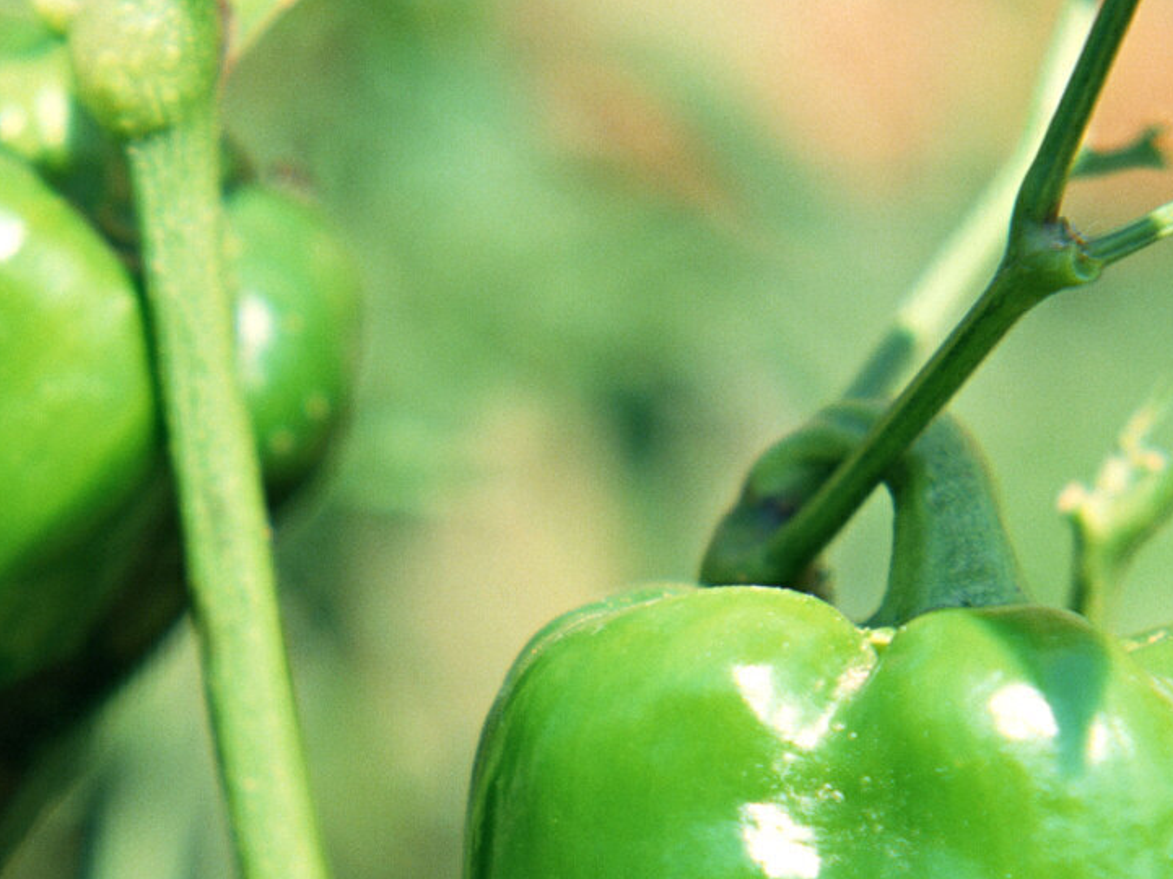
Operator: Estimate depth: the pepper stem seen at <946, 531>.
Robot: The pepper stem seen at <946, 531> is at a depth of 14.2 inches.
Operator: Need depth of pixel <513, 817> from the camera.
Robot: Pixel <513, 817> sits 13.4 inches from the camera.
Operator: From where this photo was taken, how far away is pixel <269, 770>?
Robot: Relative to the camera, pixel <269, 770> sits at a depth of 14.1 inches.
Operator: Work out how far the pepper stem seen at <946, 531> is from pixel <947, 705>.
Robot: The 3D distance between the pepper stem seen at <946, 531> and pixel <947, 705> comes to 1.2 inches.
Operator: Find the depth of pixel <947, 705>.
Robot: The camera sees pixel <947, 705> at a depth of 13.2 inches.
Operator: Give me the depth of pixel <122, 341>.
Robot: Along the camera's viewing axis, pixel <122, 341> is 14.8 inches out.
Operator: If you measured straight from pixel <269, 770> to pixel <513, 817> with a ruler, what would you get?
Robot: The vector from pixel <269, 770> to pixel <513, 817> has a length of 1.1 inches.
